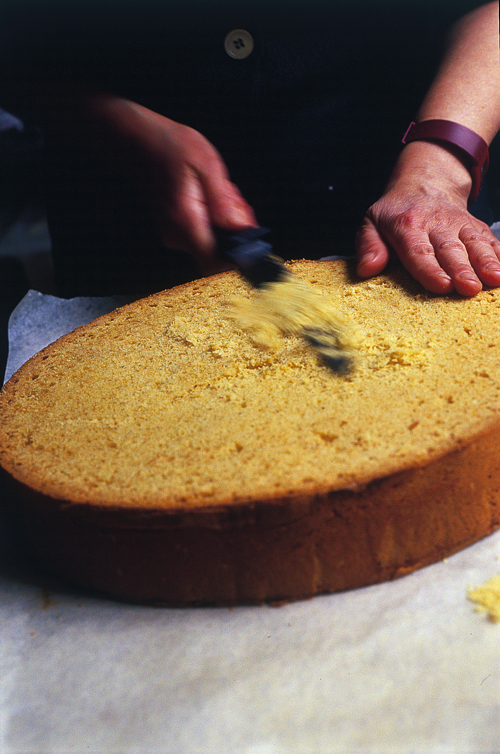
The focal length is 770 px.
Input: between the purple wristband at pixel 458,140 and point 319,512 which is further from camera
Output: the purple wristband at pixel 458,140
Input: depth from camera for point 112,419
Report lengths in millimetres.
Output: 443 millimetres
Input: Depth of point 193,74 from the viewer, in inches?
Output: 23.3 inches
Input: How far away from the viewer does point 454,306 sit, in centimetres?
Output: 48.5 centimetres
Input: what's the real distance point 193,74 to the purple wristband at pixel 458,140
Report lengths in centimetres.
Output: 21.2 centimetres
